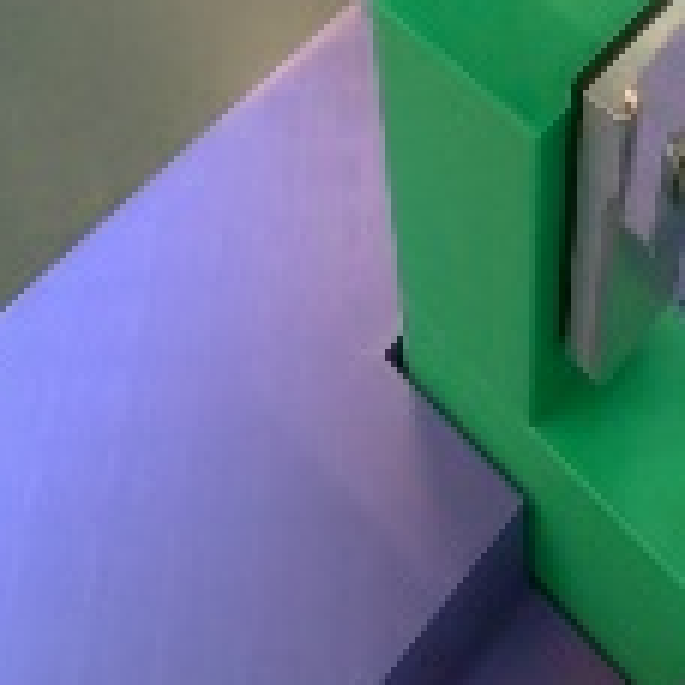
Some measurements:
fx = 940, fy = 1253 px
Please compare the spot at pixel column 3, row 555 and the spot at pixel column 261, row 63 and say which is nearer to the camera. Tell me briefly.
the spot at pixel column 3, row 555
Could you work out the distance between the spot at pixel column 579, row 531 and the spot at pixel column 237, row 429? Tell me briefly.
About 62 millimetres.
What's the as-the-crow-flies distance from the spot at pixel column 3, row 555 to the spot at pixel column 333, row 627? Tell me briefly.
I'd say 58 millimetres.
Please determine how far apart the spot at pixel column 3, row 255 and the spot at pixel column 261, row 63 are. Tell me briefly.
Around 87 millimetres.
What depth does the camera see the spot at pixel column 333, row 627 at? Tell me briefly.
147 millimetres, roughly.
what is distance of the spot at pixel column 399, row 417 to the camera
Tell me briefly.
164 millimetres, roughly.
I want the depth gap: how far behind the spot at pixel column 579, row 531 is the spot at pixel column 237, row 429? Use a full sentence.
The spot at pixel column 237, row 429 sits 22 millimetres further back.
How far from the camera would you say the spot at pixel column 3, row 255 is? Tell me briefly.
It's roughly 280 millimetres from the lens.
